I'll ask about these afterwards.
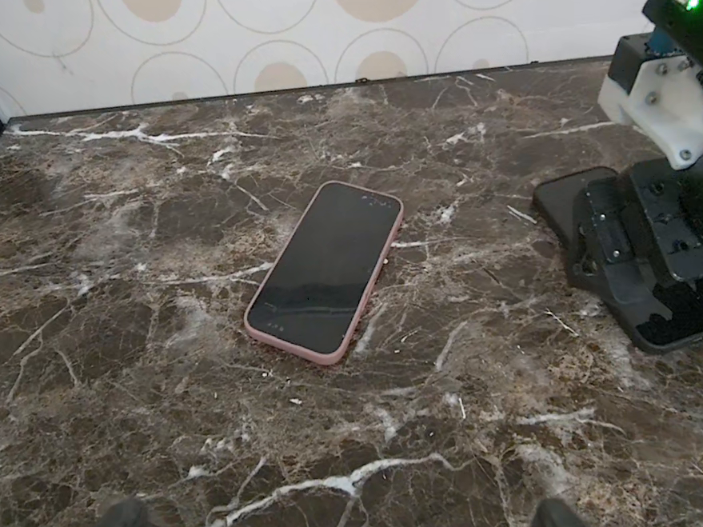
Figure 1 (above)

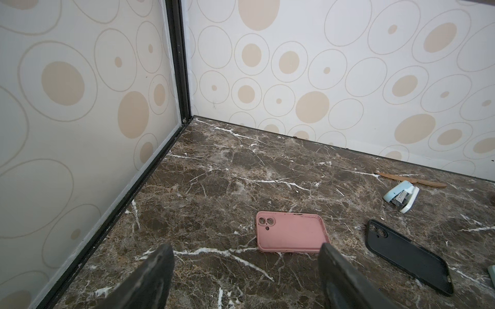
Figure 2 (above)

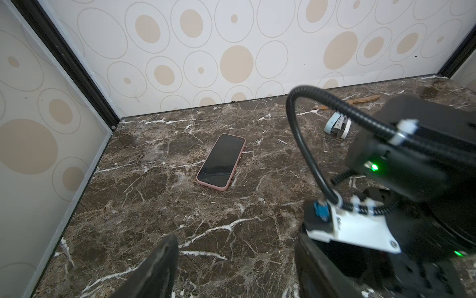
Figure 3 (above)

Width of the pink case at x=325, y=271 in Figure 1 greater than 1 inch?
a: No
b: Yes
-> b
